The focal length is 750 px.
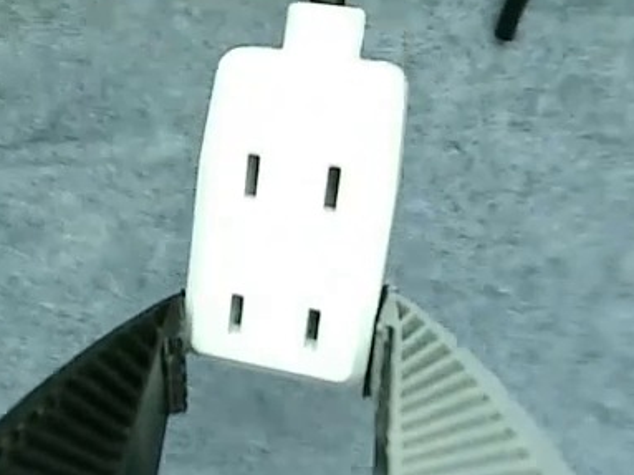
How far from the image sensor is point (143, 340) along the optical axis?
0.373ft

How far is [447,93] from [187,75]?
67 mm

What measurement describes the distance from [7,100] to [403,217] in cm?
11.1

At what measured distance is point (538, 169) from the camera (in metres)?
0.204

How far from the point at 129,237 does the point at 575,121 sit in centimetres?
12.3

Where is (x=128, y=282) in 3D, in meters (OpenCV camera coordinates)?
(-0.054, 0.013, 0.211)

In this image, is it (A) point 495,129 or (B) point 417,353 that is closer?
(B) point 417,353

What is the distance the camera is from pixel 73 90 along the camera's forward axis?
0.191 meters

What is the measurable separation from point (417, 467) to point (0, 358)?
0.549 feet

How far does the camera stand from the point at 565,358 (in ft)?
0.740

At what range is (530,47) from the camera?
19.3cm

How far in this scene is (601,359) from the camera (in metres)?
0.226

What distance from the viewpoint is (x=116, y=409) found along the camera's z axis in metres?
0.101

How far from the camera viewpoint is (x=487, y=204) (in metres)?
0.207

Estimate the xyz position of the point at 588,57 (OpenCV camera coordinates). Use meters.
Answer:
(0.068, -0.045, 0.194)

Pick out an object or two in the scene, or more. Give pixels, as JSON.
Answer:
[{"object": "white outlet block", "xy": [295, 215]}]

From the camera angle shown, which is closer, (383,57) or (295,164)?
(295,164)

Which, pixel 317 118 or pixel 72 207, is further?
pixel 72 207
